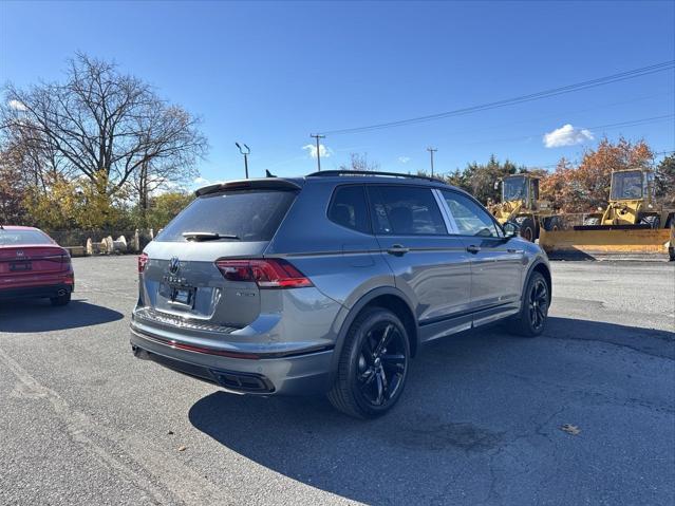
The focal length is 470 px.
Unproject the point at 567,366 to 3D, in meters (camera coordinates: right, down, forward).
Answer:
(2.34, 1.15, 4.79)

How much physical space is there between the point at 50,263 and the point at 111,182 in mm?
35257

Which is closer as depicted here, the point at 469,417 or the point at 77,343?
the point at 469,417

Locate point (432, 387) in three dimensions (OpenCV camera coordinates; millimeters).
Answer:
(856, 1207, 4242)

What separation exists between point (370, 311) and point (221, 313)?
1103 millimetres

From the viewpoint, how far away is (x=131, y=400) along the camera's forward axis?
4.04m

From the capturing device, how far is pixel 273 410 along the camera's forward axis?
381cm

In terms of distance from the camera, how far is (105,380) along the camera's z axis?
456 cm

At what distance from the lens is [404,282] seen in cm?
380

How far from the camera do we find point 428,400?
394 cm

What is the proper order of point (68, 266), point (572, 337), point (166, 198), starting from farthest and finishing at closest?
1. point (166, 198)
2. point (68, 266)
3. point (572, 337)

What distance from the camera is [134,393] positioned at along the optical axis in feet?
13.8

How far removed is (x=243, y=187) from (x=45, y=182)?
44.2 meters

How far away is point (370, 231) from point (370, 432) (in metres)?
1.49

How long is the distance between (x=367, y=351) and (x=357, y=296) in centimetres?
47

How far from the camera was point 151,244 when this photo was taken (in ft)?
13.1

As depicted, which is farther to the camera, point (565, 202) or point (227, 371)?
point (565, 202)

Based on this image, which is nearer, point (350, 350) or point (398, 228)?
point (350, 350)

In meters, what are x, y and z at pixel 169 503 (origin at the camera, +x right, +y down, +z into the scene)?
(-0.91, 1.35, 2.55)

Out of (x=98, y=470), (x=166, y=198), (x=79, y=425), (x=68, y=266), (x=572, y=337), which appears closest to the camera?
(x=98, y=470)

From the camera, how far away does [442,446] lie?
317 centimetres

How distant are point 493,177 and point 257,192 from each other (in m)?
54.4

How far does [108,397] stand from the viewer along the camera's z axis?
412 cm
